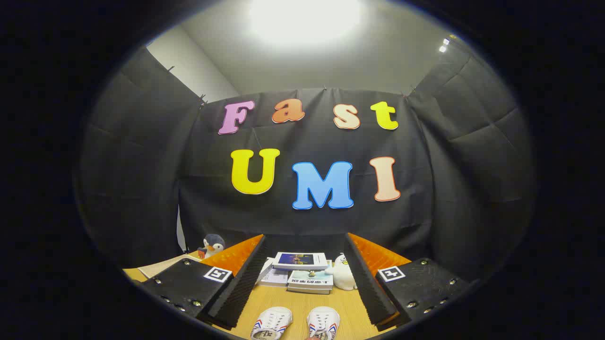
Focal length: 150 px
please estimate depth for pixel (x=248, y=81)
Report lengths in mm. 2045 millimetres
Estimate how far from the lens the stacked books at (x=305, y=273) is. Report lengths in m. 0.517 metres
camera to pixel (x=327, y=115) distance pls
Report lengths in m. 1.038 metres
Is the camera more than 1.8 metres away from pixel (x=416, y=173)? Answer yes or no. no
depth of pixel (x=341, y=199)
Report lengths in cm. 89.8 centimetres
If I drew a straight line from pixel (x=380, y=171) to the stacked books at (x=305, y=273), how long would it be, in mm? 779 millimetres
